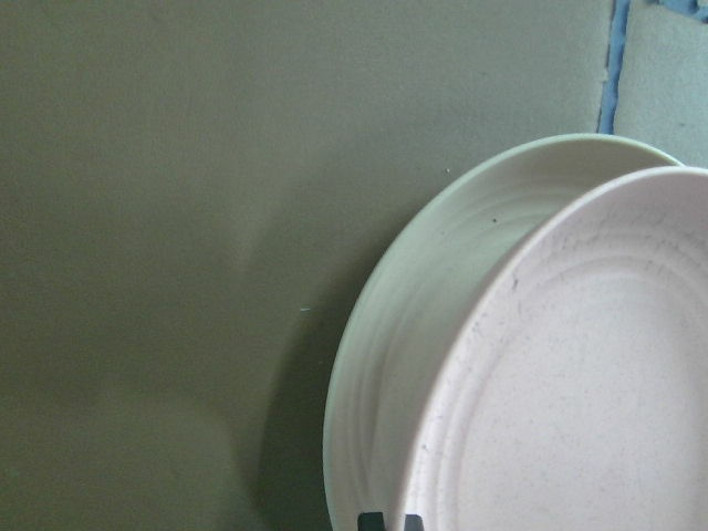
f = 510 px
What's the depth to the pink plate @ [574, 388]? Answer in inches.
8 in
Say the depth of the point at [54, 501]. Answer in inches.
7 in
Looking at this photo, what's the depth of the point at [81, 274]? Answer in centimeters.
17 cm
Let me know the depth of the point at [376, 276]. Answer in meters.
0.20 m
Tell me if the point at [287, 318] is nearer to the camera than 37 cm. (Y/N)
Y
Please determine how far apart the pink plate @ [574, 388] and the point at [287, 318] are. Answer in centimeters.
12 cm
